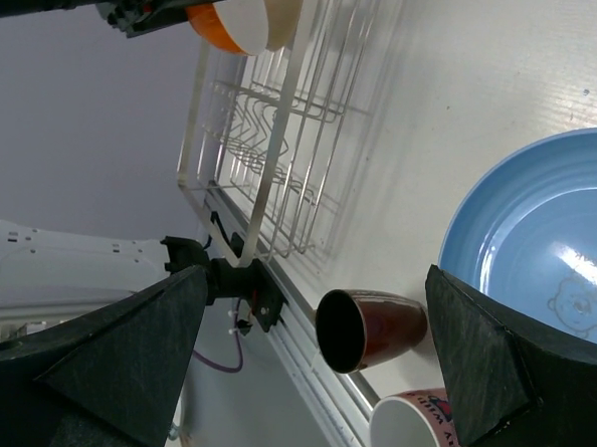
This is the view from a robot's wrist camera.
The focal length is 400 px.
If the photo is trimmed a little at a time from the bottom, which of the pink mug located at x=413, y=437 or the dark brown mug located at x=366, y=328 gets cut off first?
Answer:
the pink mug
Scanning this photo from top to bottom, which of the pink mug located at x=413, y=437 or the dark brown mug located at x=366, y=328 do you reach last?
Answer:
the pink mug
